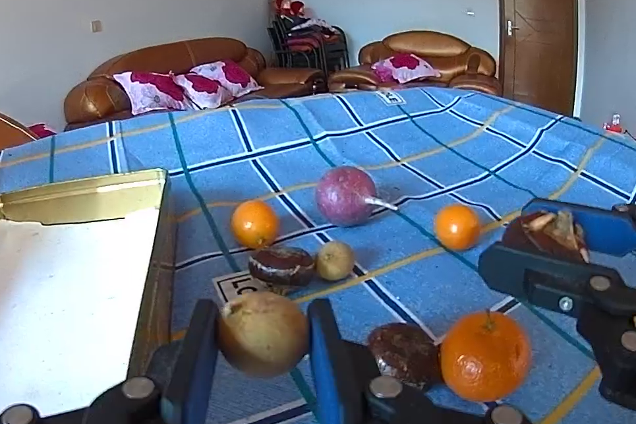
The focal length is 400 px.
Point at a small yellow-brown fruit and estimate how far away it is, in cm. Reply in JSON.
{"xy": [262, 334], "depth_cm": 10.2}
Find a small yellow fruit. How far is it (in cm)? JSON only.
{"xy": [334, 259], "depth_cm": 25.8}
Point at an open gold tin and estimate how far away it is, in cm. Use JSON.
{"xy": [9, 286], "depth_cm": 27.3}
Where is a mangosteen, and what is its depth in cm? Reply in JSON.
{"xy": [546, 234], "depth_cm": 12.0}
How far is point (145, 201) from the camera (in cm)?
36.3
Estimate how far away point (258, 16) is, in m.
4.087
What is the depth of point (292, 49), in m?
3.864
